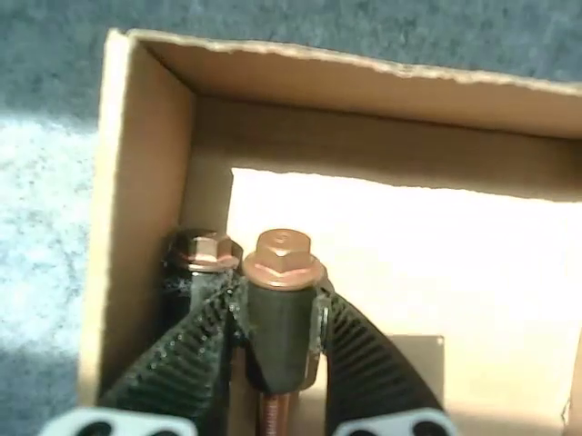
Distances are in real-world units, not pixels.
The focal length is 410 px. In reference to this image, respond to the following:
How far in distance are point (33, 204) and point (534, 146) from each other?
0.16m

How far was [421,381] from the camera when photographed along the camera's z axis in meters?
0.09

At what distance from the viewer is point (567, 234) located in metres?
0.14

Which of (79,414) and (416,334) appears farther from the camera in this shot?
(416,334)

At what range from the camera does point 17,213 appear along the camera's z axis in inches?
5.05

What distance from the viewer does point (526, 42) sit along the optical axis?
0.442ft

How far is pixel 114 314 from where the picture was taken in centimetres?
8.6

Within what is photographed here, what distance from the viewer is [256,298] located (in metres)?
0.11

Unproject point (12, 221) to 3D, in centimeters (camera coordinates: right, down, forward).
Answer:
(-9.0, 0.1, 12.8)

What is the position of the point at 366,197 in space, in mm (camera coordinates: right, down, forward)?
(21, -7, 133)

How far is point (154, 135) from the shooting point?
96mm

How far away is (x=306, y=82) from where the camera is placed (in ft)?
0.33

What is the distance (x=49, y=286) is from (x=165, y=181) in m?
0.06

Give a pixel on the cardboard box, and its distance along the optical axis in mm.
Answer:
[145, 182], 96 mm

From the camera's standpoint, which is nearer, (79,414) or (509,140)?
(79,414)

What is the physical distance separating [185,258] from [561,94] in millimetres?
99

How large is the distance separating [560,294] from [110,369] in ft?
0.46

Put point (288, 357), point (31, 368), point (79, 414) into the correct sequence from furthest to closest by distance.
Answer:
point (31, 368) → point (288, 357) → point (79, 414)
